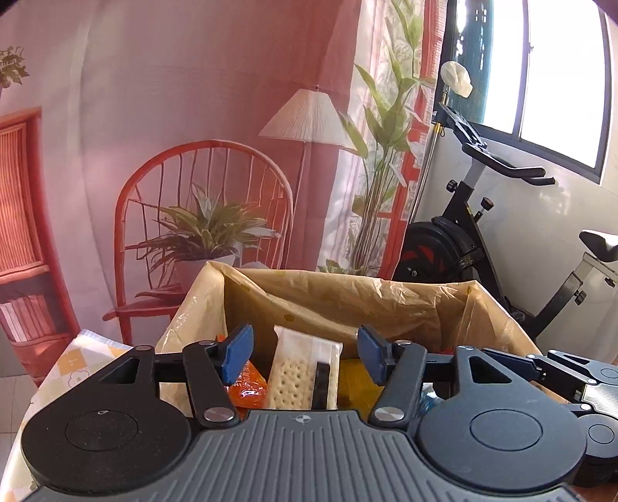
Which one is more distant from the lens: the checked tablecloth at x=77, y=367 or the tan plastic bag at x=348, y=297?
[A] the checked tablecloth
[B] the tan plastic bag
[A]

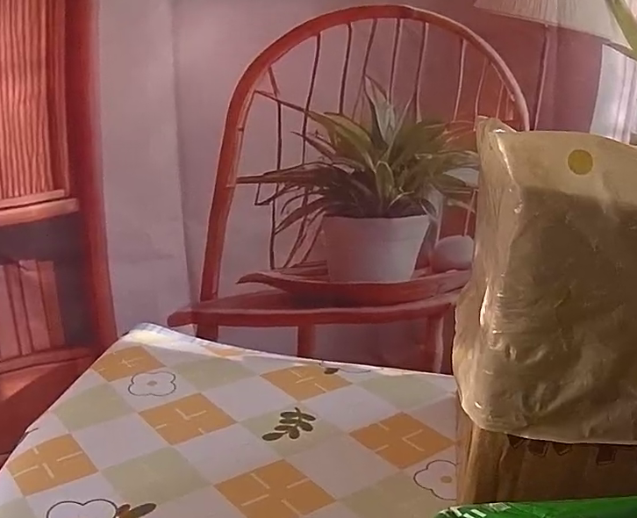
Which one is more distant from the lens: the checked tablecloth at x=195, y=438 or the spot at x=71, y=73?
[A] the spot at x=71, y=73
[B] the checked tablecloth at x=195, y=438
[A]

